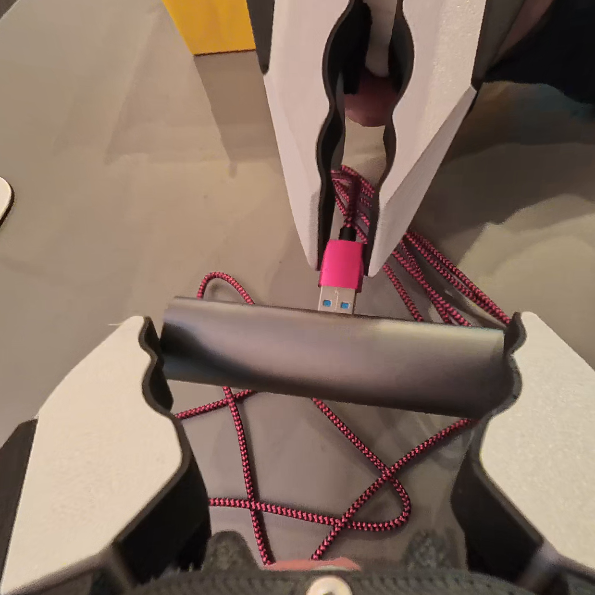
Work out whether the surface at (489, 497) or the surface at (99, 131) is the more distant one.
surface at (99, 131)

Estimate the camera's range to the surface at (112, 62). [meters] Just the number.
0.375

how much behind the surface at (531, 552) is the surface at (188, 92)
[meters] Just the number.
0.284

